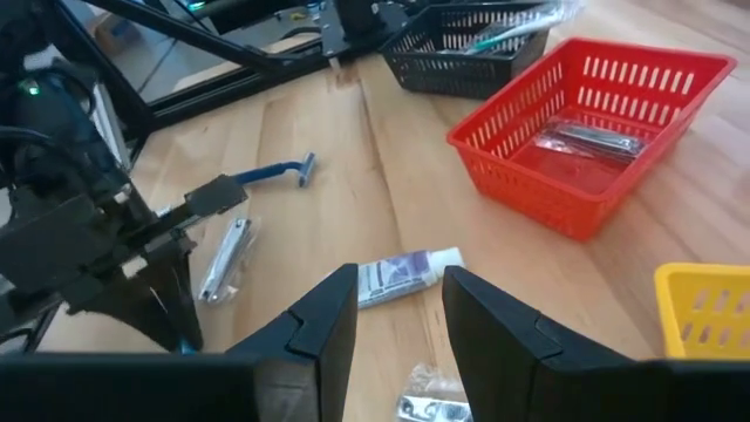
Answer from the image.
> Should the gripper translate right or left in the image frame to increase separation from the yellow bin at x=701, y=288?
left
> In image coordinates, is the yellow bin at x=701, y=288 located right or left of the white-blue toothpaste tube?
right
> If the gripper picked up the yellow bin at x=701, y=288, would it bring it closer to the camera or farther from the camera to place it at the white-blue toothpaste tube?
farther
